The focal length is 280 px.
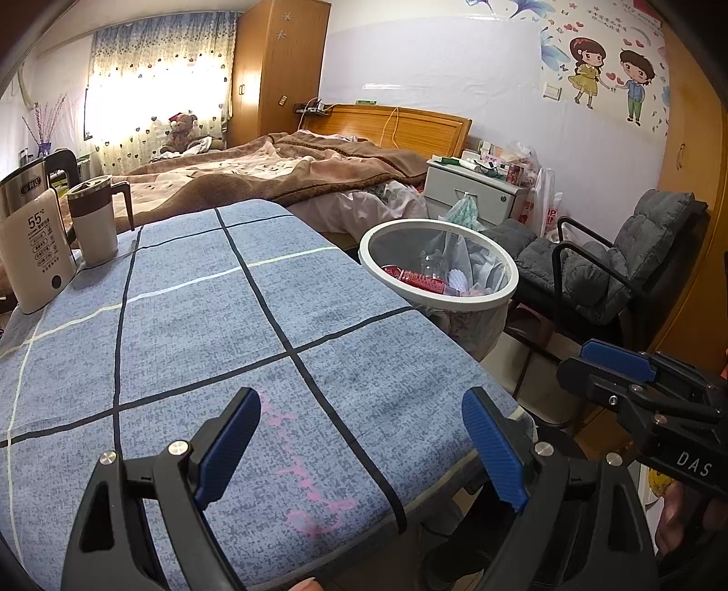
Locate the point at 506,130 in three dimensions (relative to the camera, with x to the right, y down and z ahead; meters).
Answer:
(0.767, -0.953, 1.084)

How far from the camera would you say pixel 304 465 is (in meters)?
0.153

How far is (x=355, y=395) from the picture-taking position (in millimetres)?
202

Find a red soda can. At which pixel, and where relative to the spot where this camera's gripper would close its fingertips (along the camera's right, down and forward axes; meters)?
(412, 280), offset (0.068, -0.077, 0.229)

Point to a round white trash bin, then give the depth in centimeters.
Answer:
(509, 291), 32.7 centimeters

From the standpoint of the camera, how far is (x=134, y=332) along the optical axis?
213 millimetres

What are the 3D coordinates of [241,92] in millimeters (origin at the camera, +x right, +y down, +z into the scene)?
(-1045, -1953, 1736)

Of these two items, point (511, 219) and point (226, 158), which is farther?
point (226, 158)

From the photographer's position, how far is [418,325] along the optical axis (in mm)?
275

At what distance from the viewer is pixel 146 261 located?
0.317m

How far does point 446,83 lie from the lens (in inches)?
46.36

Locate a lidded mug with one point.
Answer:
(93,223)

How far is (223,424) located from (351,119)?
6.889ft

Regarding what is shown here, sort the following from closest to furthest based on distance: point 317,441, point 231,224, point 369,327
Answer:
point 317,441 → point 369,327 → point 231,224

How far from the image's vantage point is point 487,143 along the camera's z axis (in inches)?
46.05

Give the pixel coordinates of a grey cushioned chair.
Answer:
[628,273]

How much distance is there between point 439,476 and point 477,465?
0.040 metres

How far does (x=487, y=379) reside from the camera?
0.231 metres

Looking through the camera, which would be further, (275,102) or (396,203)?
(275,102)

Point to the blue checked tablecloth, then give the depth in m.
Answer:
(182, 328), 0.230 m

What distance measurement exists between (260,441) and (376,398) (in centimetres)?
9.0

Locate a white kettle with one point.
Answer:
(32, 246)

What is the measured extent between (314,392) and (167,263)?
28.9cm
